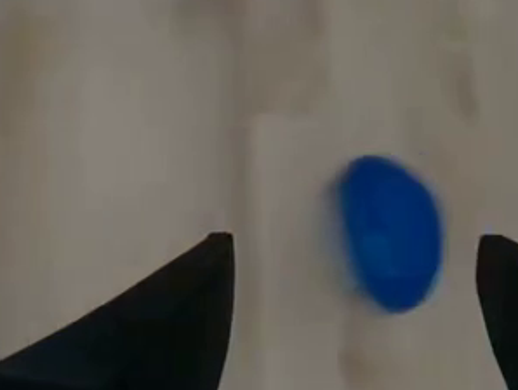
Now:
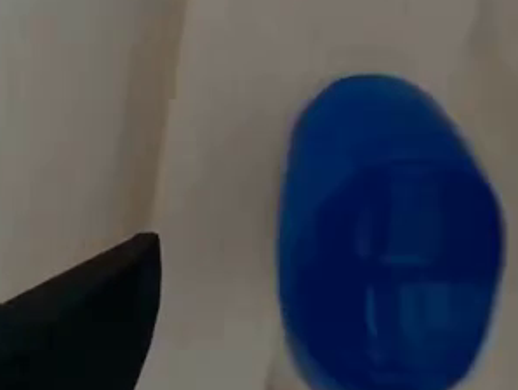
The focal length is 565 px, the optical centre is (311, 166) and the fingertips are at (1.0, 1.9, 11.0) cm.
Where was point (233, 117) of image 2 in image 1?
[293, 201]
